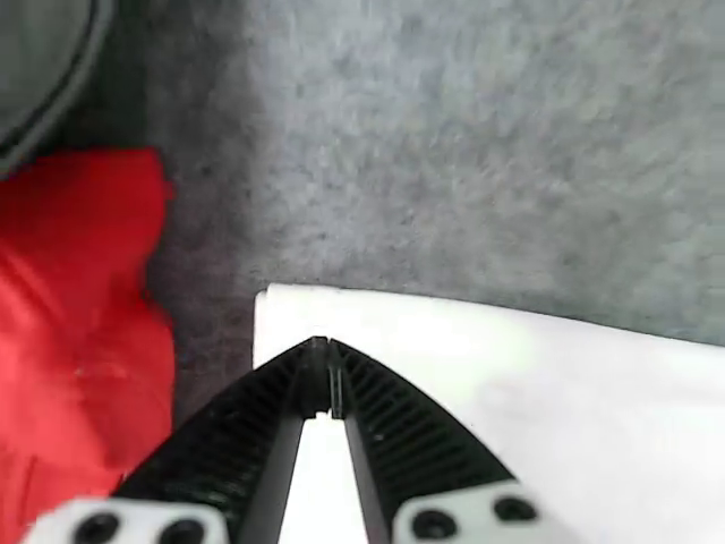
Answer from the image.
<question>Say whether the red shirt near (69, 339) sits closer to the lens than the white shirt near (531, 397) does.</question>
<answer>Yes.</answer>
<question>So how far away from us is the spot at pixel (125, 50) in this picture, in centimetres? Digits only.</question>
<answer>11.9</answer>
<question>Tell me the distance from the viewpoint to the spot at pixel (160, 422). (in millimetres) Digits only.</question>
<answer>124</answer>
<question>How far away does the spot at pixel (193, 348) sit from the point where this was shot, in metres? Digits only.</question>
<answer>0.148</answer>
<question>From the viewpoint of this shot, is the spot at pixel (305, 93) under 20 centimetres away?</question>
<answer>Yes.</answer>
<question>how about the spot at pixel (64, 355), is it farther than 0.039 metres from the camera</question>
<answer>Yes.</answer>
